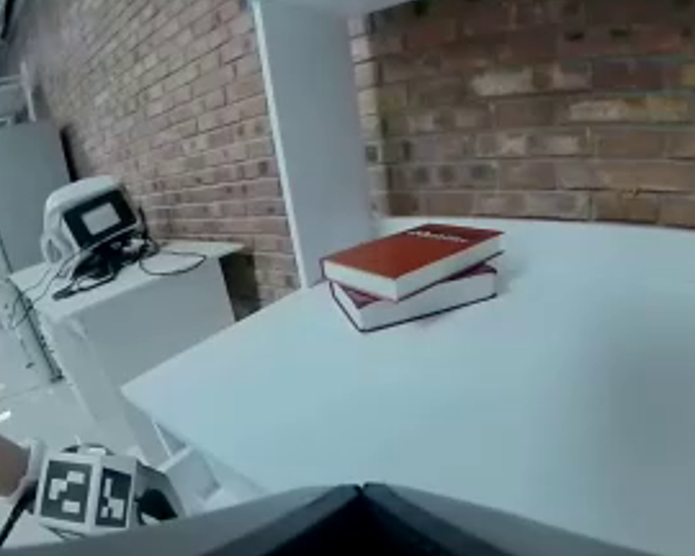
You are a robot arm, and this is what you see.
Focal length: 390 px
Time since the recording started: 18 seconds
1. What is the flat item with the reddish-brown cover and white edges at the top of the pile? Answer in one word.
Book
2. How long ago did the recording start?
The recording started 18 seconds ago.
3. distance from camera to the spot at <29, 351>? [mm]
Roughly 2043mm from the viewpoint.
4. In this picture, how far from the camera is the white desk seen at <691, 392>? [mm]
Approximately 288mm.
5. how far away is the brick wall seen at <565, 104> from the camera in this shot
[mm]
Its depth is about 589mm.
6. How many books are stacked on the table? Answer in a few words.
Two books.
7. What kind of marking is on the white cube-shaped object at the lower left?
It has black-and-white square marker patterns, like blocky codes.
